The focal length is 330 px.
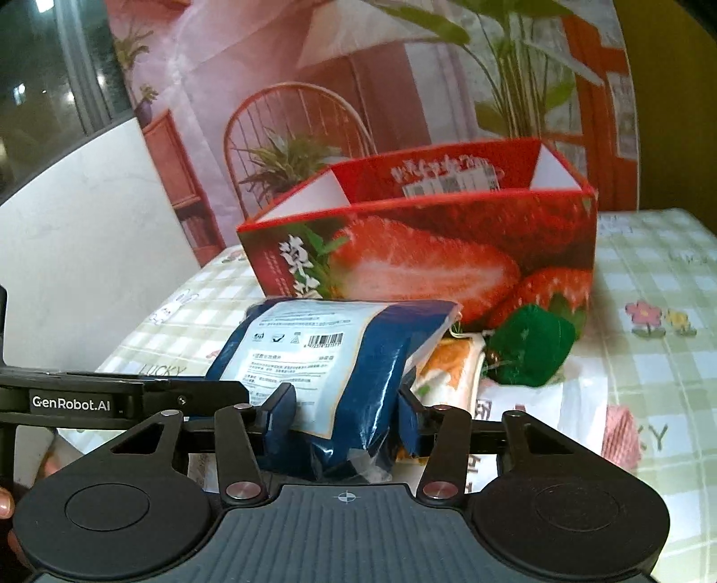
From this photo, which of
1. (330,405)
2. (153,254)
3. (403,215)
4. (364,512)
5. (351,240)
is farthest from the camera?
(153,254)

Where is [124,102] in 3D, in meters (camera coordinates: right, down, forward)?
(-0.879, -0.840, 0.921)

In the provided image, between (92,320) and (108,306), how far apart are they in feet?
0.27

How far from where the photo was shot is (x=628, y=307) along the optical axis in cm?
23.4

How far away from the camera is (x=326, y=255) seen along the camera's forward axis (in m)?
0.28

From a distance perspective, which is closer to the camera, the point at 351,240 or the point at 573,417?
the point at 573,417

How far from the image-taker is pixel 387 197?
1.484ft

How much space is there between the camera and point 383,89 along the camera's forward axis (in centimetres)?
50.4

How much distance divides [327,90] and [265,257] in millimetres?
450

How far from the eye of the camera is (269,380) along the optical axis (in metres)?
0.17

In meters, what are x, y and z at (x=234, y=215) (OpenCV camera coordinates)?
(-0.307, -0.272, 0.871)

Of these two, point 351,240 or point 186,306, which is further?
point 186,306

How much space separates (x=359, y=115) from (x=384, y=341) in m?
0.56

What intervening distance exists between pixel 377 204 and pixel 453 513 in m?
0.22

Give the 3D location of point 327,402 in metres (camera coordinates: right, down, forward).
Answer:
(-0.008, 0.038, 0.140)

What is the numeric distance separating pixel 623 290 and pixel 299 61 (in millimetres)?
662

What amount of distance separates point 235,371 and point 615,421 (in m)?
0.25

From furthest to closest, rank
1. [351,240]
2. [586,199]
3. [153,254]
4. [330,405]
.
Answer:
[153,254] > [351,240] > [586,199] > [330,405]

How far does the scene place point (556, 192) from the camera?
17.3 centimetres

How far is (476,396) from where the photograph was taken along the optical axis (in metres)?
0.19

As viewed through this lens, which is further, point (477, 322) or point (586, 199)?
point (477, 322)

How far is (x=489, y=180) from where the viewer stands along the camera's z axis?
37.8 cm

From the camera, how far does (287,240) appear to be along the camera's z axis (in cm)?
28.5
